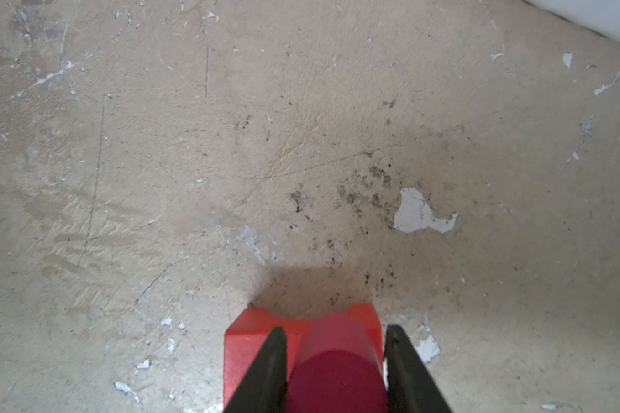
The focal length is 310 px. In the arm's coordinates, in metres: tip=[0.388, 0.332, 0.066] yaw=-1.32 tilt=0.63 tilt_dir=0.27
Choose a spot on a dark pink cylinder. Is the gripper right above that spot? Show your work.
Dark pink cylinder: pixel (336, 391)
Spot straight below the gripper: (330, 344)
Gap right in the image ~ 0.001 m
Gap up in the image ~ -0.003 m
Image right, in the arm's axes = (cos(yaw), sin(yaw)) = (cos(-1.32), sin(-1.32)) = (0.248, -0.969)
Image up, in the arm's axes = (-sin(yaw), cos(yaw)) = (0.969, 0.248)
Move = gap right * image right + gap up * image up = 0.001 * (0.248, -0.969) + (-0.003) * (0.969, 0.248) = (-0.003, -0.002) m
Goal = tip + move = (0.388, 0.332) + (-0.003, -0.002) = (0.385, 0.330) m
Distance to move = sqrt((-0.003)**2 + (-0.002)**2) = 0.004 m
Lined up (within 0.02 m)? 0.004 < 0.02, so yes
